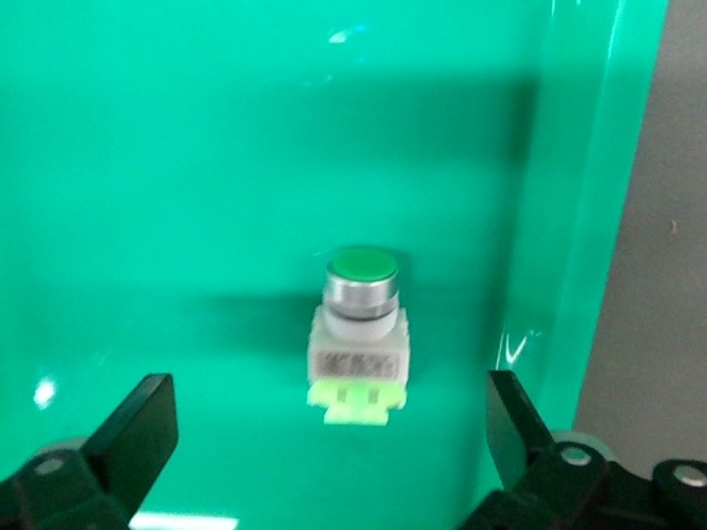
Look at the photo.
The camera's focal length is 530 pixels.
Q1. Can you tell me the distance from the gripper's fingers to the green tray at (202,83)?
A. 62 mm
B. 224 mm
C. 32 mm
D. 118 mm
A1. D

